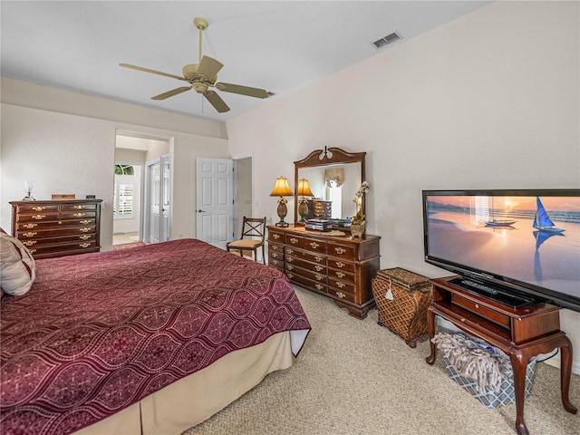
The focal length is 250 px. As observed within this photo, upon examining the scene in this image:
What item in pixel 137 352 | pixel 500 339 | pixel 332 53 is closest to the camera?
pixel 137 352

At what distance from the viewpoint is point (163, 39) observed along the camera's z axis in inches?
110

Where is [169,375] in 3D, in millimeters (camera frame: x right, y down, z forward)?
(-606, 793, 1265)

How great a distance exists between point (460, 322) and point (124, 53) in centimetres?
443

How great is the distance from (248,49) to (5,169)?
391 cm

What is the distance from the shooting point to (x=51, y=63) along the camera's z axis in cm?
335

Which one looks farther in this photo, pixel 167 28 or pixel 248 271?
pixel 167 28

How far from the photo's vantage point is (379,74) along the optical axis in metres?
3.06

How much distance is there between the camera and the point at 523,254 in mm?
1666

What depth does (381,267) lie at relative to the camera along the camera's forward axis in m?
3.10

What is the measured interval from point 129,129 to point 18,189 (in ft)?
6.08

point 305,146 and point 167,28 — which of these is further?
point 305,146

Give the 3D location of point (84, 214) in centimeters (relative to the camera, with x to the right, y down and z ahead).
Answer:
(-310, -5, 381)

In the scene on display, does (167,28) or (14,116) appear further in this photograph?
(14,116)

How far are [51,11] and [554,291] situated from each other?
15.2 feet

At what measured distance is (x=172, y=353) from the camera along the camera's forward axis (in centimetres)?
127

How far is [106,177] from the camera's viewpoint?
4461 mm

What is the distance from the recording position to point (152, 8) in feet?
7.74

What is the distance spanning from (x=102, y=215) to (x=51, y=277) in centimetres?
313

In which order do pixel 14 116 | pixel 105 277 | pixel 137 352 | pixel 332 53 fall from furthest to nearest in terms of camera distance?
pixel 14 116 > pixel 332 53 > pixel 105 277 > pixel 137 352

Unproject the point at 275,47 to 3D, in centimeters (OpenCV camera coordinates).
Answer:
(-17, -200, 296)

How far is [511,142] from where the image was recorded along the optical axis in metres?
2.14

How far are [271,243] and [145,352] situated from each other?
8.75 feet
